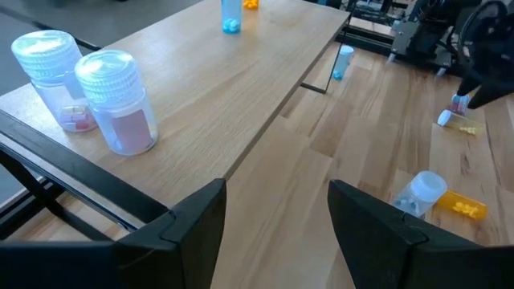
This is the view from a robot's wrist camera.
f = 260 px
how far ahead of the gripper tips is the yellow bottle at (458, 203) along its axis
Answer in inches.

about 7.4 in

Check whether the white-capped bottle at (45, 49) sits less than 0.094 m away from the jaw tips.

no

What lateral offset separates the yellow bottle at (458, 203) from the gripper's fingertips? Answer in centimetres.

24.4 cm to the right

